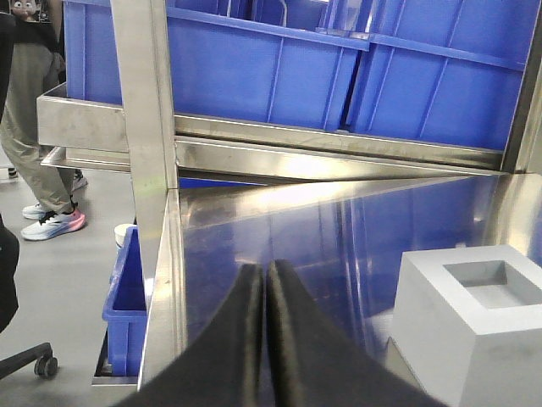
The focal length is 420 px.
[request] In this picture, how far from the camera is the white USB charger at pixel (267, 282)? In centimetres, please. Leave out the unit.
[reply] Can't see any white USB charger.
[request] Point to a shelf.
[reply] (339, 144)
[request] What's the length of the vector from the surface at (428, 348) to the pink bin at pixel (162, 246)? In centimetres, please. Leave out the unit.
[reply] Not in this picture.
